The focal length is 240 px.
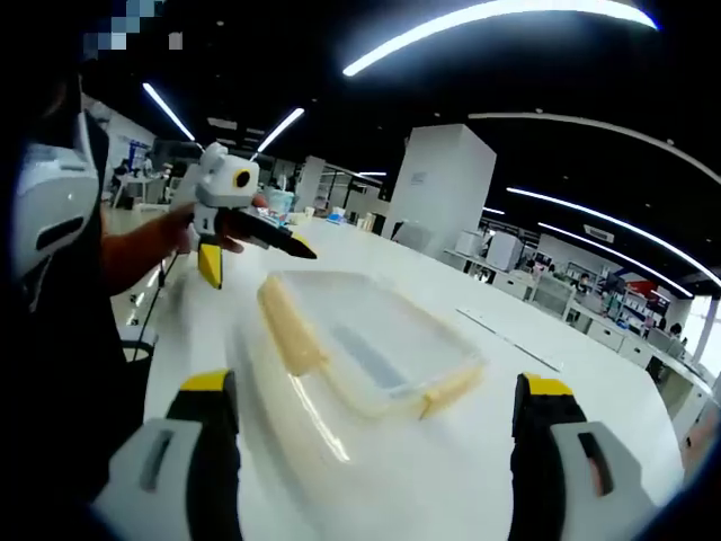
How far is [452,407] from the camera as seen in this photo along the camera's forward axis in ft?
0.71

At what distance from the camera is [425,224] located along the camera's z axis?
3.22 meters

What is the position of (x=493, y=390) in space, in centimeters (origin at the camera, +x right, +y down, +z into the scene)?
(16.0, 15.4, 25.8)

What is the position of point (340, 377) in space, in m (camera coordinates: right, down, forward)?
(-0.017, 0.054, 0.116)

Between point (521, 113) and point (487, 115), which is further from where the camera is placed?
point (487, 115)

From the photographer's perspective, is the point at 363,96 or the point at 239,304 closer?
the point at 239,304

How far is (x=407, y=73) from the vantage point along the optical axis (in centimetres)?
215.0

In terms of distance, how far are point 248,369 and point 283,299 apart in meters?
0.09

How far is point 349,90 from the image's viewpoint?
286.6 cm

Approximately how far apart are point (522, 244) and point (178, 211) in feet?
9.81

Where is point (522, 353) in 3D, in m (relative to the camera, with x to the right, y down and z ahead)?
(0.301, 0.160, 0.392)

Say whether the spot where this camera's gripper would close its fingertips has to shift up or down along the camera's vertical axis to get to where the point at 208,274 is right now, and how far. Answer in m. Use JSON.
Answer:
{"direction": "up", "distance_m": 0.055}

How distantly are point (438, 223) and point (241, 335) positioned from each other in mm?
3123

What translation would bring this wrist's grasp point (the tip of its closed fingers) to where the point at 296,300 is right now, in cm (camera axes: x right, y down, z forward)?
(-7.0, -3.5, 4.8)

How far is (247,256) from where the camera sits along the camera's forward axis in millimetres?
489

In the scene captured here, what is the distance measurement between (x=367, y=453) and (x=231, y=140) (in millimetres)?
7869

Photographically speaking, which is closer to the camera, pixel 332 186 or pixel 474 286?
pixel 474 286

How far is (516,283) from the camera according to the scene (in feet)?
6.91

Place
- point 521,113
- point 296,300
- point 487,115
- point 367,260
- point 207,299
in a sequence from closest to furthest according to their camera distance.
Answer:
point 296,300
point 207,299
point 367,260
point 521,113
point 487,115

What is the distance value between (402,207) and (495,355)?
3415 mm

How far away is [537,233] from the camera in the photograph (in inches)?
206.95

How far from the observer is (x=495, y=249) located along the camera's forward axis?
2419 mm

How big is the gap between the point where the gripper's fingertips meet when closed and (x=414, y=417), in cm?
10.7

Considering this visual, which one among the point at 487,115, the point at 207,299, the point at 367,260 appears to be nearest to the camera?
the point at 207,299

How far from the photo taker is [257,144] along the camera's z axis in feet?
18.19

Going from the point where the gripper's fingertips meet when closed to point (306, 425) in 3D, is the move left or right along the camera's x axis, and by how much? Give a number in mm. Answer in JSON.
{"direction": "left", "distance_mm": 63}

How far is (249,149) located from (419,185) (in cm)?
558.9
